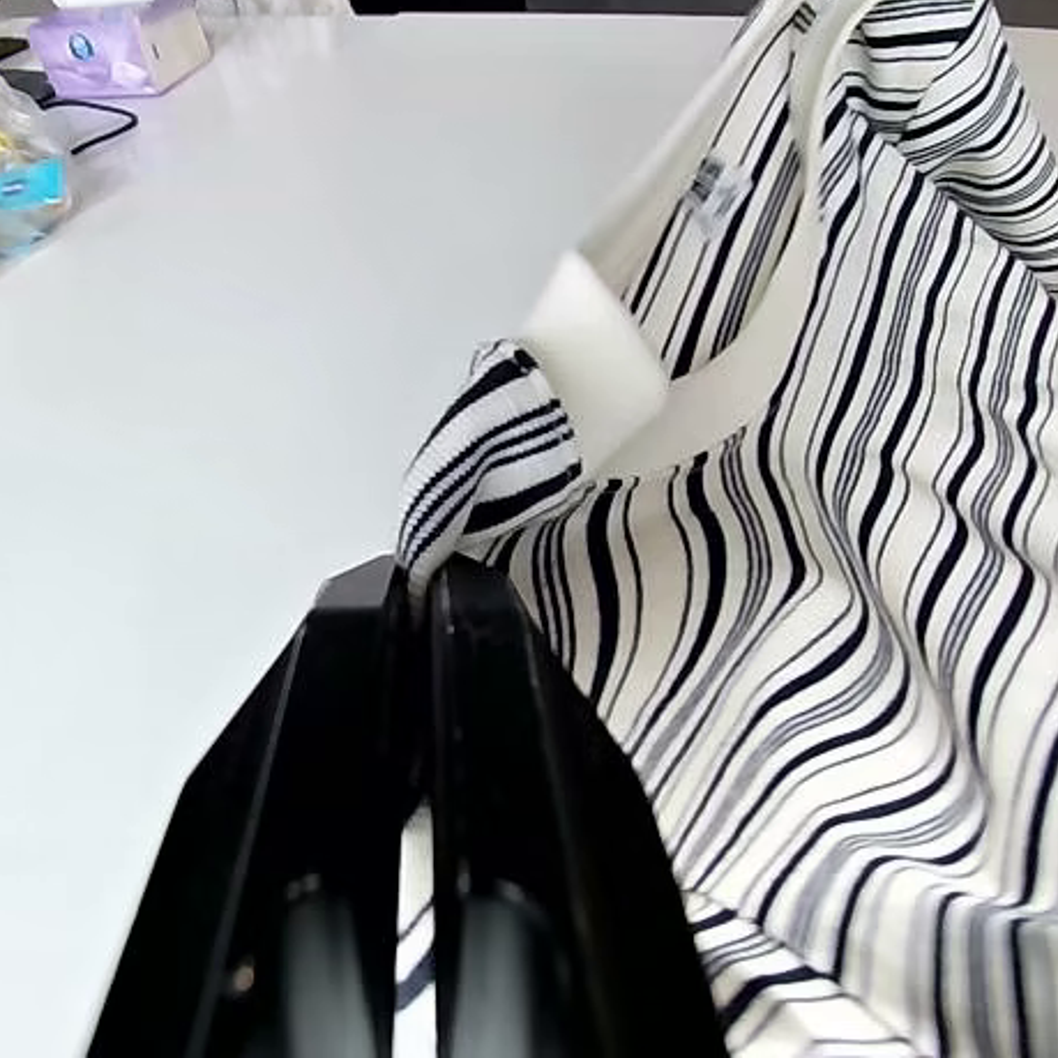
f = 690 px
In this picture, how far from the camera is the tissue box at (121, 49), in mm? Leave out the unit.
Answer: 591
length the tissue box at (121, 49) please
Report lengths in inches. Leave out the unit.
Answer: 6
